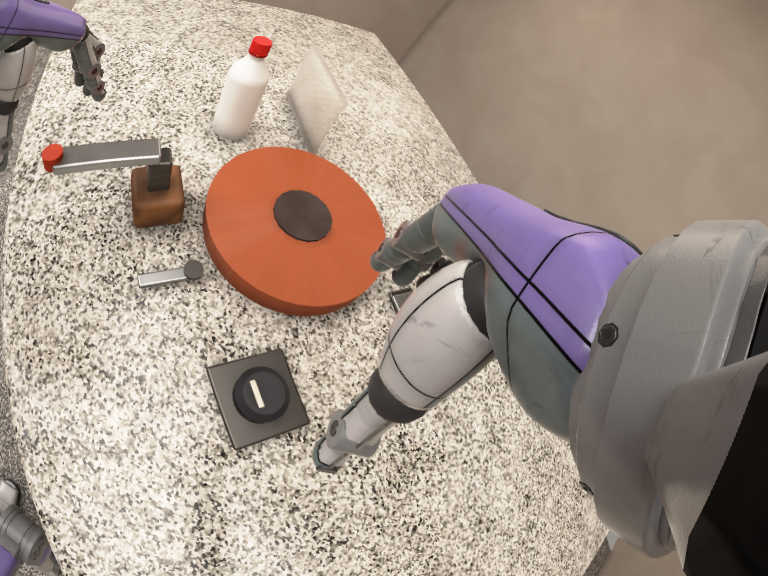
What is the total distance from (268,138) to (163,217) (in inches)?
10.50

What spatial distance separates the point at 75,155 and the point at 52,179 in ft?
0.485

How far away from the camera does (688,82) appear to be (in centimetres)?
114.7

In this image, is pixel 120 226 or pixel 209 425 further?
pixel 120 226

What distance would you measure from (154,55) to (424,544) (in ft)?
3.194

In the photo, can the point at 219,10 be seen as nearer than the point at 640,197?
Yes

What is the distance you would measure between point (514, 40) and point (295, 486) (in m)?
2.541

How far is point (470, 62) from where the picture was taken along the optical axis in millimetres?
2139

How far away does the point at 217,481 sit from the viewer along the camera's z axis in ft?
1.051

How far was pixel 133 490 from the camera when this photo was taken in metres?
0.265

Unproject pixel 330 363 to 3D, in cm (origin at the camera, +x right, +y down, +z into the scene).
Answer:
(-7.0, 9.9, 46.1)

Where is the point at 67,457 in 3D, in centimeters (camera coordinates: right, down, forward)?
(-32.4, 17.3, 23.8)

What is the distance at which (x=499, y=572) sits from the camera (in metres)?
0.433

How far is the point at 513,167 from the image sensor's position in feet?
6.865

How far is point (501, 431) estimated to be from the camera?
22.34 inches

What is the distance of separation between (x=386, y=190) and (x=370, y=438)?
61.1cm

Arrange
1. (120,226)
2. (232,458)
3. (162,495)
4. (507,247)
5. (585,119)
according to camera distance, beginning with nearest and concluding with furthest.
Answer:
(507,247) → (162,495) → (232,458) → (120,226) → (585,119)

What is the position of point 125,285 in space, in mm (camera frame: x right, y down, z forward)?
(-307, -3, 352)

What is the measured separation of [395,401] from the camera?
0.108 meters

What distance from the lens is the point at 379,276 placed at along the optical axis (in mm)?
574

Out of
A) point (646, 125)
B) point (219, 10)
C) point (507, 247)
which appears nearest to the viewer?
point (507, 247)

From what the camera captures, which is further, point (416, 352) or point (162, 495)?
point (162, 495)

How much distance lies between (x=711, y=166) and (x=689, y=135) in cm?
19.2
